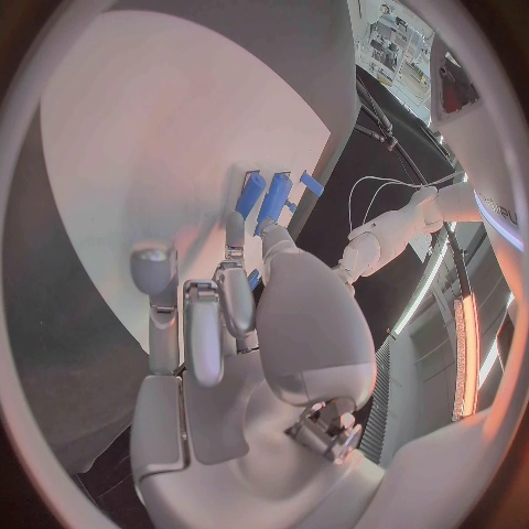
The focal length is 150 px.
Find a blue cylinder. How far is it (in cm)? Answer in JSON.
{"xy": [276, 197], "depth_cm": 14.2}
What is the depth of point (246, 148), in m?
0.10
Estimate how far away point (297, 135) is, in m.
0.15
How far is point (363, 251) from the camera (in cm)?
32.7
